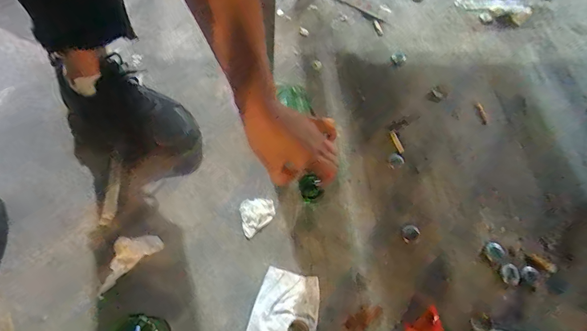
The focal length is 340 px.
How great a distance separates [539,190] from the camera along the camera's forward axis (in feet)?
1.86

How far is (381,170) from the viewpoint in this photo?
1.848 feet

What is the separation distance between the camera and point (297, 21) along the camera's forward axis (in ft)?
2.38

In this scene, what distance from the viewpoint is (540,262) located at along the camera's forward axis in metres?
0.48

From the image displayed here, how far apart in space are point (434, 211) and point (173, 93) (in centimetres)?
49.8

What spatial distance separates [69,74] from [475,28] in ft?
2.54

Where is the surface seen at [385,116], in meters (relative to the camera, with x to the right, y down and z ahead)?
(0.167, -0.090, 0.613)

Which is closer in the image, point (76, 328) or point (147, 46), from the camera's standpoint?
point (76, 328)

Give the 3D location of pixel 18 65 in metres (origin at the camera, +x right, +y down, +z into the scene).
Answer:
(-0.531, -0.192, 0.650)

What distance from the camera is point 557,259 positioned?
496mm

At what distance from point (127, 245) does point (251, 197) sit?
18.5 centimetres

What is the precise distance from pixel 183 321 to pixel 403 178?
390 mm

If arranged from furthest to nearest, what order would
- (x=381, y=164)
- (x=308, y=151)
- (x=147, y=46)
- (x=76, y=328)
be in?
1. (x=147, y=46)
2. (x=381, y=164)
3. (x=76, y=328)
4. (x=308, y=151)

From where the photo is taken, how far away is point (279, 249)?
48.8 centimetres

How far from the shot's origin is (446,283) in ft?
1.56

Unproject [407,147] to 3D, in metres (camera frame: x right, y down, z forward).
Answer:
(0.199, -0.031, 0.590)

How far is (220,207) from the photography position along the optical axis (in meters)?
0.52

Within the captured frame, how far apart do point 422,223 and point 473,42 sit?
18.85 inches

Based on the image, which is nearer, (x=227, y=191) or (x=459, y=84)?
(x=227, y=191)

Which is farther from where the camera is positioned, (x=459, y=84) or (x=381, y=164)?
(x=459, y=84)

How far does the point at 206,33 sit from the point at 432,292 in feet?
1.43

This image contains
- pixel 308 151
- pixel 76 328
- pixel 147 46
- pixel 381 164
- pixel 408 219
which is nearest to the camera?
pixel 308 151

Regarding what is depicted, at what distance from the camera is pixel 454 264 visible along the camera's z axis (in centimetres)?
48.7
